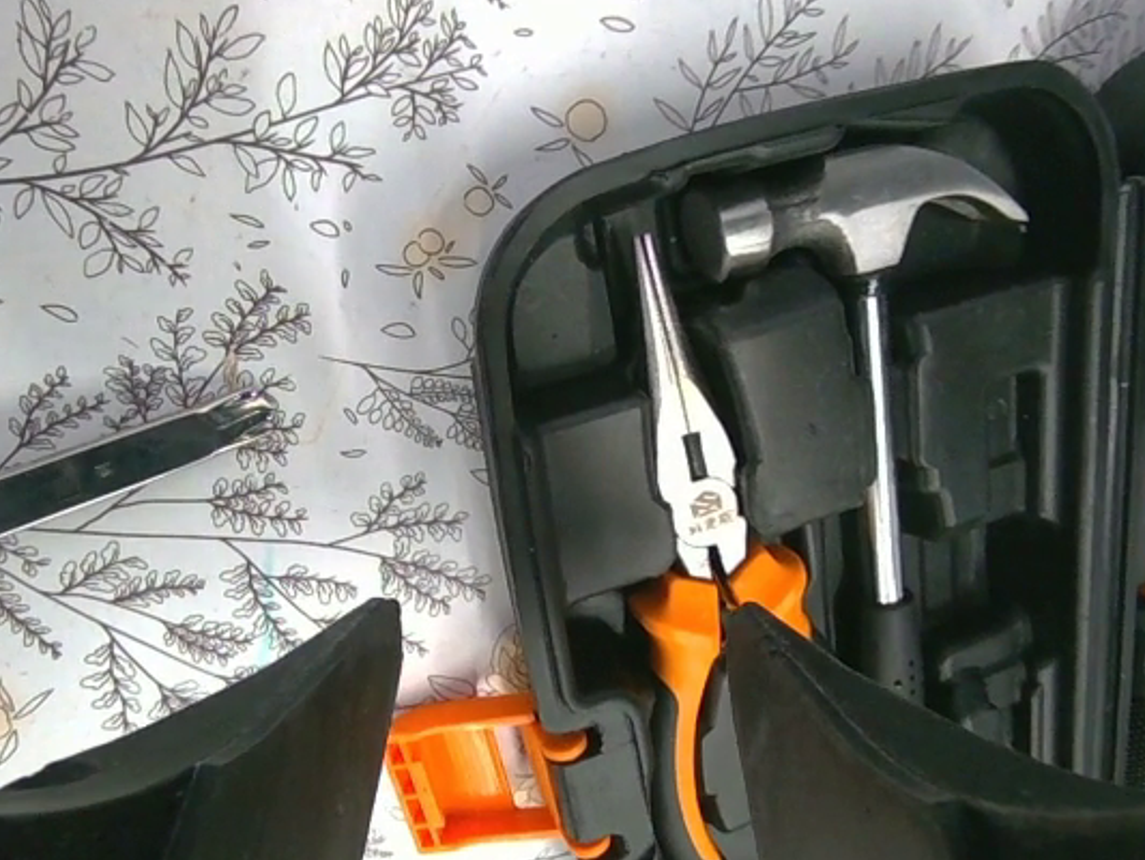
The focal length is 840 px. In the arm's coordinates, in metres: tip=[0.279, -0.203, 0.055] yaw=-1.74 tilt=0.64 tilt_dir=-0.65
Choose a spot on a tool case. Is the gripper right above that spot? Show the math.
Tool case: at (1027, 416)
Where the gripper would land: (533, 585)
Gap right in the image ~ 0.125 m
Gap up in the image ~ 0.025 m
Image right, in the arm's axes = (cos(yaw), sin(yaw)) = (cos(-1.74), sin(-1.74)) = (-0.168, -0.986)
Image up, in the arm's axes = (-sin(yaw), cos(yaw)) = (0.986, -0.168)
Move = gap right * image right + gap up * image up = 0.125 * (-0.168, -0.986) + 0.025 * (0.986, -0.168) = (0.004, -0.127) m
Goal = tip + move = (0.279, -0.203) + (0.004, -0.127) = (0.283, -0.330) m
Distance to move = sqrt(0.004**2 + (-0.127)**2) = 0.127 m
Lined up (within 0.02 m)? 0.127 >= 0.02, so no
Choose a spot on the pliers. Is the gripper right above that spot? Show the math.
Pliers: at (731, 568)
Where the gripper would land: (533, 585)
Gap right in the image ~ 0.047 m
Gap up in the image ~ -0.004 m
Image right, in the arm's axes = (cos(yaw), sin(yaw)) = (cos(-1.74), sin(-1.74)) = (-0.168, -0.986)
Image up, in the arm's axes = (-sin(yaw), cos(yaw)) = (0.986, -0.168)
Move = gap right * image right + gap up * image up = 0.047 * (-0.168, -0.986) + (-0.004) * (0.986, -0.168) = (-0.012, -0.046) m
Goal = tip + move = (0.279, -0.203) + (-0.012, -0.046) = (0.267, -0.249) m
Distance to move = sqrt((-0.012)**2 + (-0.046)**2) = 0.048 m
Lined up (within 0.02 m)? 0.048 >= 0.02, so no
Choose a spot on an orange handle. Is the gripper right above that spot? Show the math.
Orange handle: at (677, 609)
Where the gripper would land: (533, 585)
Gap right in the image ~ 0.033 m
Gap up in the image ~ -0.012 m
Image right, in the arm's axes = (cos(yaw), sin(yaw)) = (cos(-1.74), sin(-1.74)) = (-0.168, -0.986)
Image up, in the arm's axes = (-sin(yaw), cos(yaw)) = (0.986, -0.168)
Move = gap right * image right + gap up * image up = 0.033 * (-0.168, -0.986) + (-0.012) * (0.986, -0.168) = (-0.017, -0.031) m
Goal = tip + move = (0.279, -0.203) + (-0.017, -0.031) = (0.262, -0.234) m
Distance to move = sqrt((-0.017)**2 + (-0.031)**2) = 0.035 m
Lined up (within 0.02 m)? 0.035 >= 0.02, so no
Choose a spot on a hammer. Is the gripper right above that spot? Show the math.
Hammer: at (849, 207)
Where the gripper would land: (533, 585)
Gap right in the image ~ 0.067 m
Gap up in the image ~ 0.071 m
Image right, in the arm's axes = (cos(yaw), sin(yaw)) = (cos(-1.74), sin(-1.74)) = (-0.168, -0.986)
Image up, in the arm's axes = (-sin(yaw), cos(yaw)) = (0.986, -0.168)
Move = gap right * image right + gap up * image up = 0.067 * (-0.168, -0.986) + 0.071 * (0.986, -0.168) = (0.059, -0.078) m
Goal = tip + move = (0.279, -0.203) + (0.059, -0.078) = (0.338, -0.281) m
Distance to move = sqrt(0.059**2 + (-0.078)**2) = 0.098 m
Lined up (within 0.02 m)? 0.098 >= 0.02, so no
